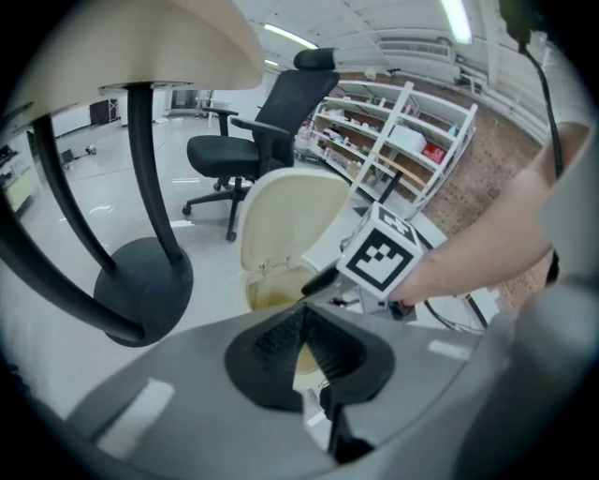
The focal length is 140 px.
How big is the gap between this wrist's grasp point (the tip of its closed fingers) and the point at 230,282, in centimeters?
61.2

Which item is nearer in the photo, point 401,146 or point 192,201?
point 192,201

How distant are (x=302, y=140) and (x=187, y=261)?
2.86 metres

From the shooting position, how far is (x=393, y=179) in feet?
4.25

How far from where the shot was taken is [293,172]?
0.16 meters

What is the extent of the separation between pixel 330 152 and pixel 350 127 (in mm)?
800

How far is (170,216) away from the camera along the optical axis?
711 millimetres

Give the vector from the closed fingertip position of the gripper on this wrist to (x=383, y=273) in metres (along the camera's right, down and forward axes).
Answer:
(0.086, -0.011, 0.033)

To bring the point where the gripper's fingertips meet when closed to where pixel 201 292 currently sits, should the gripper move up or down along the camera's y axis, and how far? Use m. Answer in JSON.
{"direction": "down", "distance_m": 0.196}

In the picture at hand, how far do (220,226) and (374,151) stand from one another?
7.287 ft

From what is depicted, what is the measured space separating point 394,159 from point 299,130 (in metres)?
1.89

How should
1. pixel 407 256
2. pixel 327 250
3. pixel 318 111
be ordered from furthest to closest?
pixel 318 111 → pixel 327 250 → pixel 407 256

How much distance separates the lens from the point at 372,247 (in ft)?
0.47

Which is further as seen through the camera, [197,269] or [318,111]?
[318,111]

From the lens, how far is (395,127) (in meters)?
1.46

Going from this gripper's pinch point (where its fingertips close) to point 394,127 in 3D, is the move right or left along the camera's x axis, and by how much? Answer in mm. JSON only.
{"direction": "right", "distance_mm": 1363}

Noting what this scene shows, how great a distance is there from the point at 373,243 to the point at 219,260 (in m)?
0.72

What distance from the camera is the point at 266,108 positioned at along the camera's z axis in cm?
68.6

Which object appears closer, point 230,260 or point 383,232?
point 383,232

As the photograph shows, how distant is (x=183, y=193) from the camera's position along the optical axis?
88.7 centimetres

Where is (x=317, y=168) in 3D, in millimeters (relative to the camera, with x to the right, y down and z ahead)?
(328, -1235, 2430)

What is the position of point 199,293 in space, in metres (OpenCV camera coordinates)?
(-0.431, 0.252, 0.509)

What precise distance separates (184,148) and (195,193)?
136.5 cm

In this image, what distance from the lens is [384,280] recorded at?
14.4 cm

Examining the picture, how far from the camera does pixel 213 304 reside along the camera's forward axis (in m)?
0.51

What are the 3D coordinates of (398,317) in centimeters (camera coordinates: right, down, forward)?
(14.7, 12.2, 16.8)

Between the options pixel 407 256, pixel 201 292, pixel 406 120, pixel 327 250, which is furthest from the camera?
pixel 406 120
